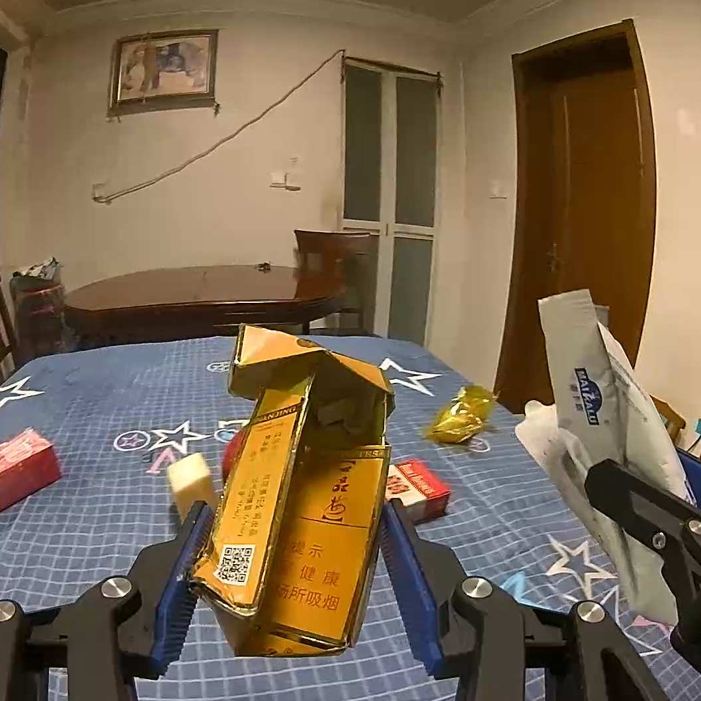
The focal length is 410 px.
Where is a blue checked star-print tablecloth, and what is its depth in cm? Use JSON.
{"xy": [66, 550], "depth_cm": 25.6}
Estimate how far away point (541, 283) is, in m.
1.778
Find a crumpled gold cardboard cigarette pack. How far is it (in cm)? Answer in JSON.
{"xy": [297, 517], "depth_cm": 10.4}
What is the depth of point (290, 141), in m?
1.862
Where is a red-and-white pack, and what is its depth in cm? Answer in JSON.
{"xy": [416, 484], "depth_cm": 31.8}
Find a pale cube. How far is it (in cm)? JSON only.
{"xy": [192, 481], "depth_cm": 28.4}
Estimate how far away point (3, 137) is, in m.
1.429
